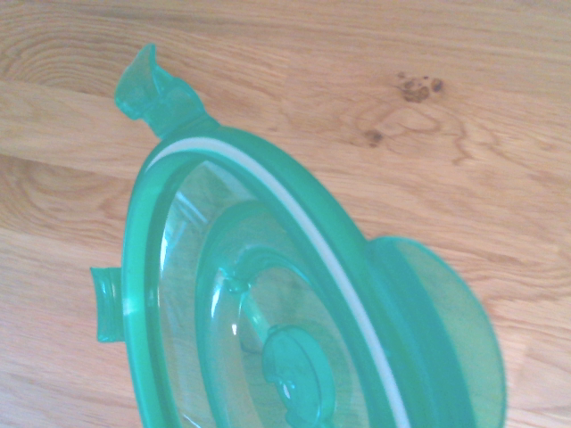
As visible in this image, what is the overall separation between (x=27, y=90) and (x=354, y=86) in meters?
0.22

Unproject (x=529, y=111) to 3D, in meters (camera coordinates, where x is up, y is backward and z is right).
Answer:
(0.060, -0.337, 0.150)

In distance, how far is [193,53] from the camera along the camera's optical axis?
35.2cm

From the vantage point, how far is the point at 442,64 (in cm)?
33.7

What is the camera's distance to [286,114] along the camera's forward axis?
34.8cm

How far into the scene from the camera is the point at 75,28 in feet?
1.18

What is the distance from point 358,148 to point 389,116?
0.03m

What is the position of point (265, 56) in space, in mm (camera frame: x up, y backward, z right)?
(97, -346, -14)

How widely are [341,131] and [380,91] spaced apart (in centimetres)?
3.5

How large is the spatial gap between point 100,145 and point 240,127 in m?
0.10

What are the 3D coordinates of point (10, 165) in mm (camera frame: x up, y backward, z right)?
(30, -371, -188)

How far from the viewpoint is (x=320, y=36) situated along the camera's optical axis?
0.34 metres

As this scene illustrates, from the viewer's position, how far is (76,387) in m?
0.38

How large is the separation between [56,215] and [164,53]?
13.2cm

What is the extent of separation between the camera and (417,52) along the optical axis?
0.34m

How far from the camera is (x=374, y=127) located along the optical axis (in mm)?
344

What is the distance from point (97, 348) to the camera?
37.9 cm

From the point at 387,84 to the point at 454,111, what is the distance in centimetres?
4.5
